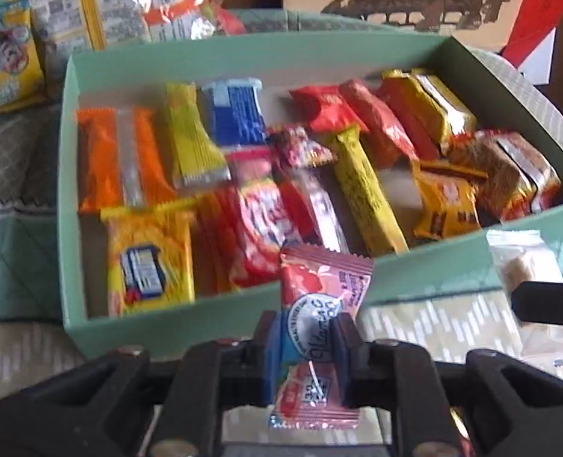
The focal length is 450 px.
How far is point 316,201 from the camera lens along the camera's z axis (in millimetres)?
298

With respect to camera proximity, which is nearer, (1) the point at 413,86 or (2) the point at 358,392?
(2) the point at 358,392

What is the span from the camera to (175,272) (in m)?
0.252

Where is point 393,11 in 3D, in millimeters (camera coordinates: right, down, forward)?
(136, -268, 494)

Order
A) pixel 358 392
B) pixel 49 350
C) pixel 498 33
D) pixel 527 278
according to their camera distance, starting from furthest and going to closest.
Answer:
pixel 498 33
pixel 49 350
pixel 527 278
pixel 358 392

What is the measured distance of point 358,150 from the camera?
334mm

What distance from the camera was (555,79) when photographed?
1.051 meters

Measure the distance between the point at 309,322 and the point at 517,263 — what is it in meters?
0.109

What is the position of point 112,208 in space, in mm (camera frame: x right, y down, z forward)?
(-111, -13, 279)

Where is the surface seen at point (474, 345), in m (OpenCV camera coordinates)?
(0.130, 0.080, 0.275)

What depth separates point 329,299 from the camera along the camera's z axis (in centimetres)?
15.7

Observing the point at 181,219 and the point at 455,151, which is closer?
the point at 181,219

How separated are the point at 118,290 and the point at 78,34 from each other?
22.7cm

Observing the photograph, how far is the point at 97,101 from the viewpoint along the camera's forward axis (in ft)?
1.138

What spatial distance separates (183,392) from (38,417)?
0.092ft

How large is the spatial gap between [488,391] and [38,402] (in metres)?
0.085

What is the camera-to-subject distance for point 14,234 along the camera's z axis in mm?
271

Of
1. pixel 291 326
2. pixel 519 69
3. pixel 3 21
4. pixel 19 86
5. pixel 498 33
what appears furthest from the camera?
pixel 519 69

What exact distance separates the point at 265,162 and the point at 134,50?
0.148 m

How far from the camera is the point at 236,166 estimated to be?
0.318 m

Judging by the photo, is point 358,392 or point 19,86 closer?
point 358,392

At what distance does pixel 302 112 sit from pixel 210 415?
34.3 centimetres

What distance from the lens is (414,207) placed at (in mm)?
333
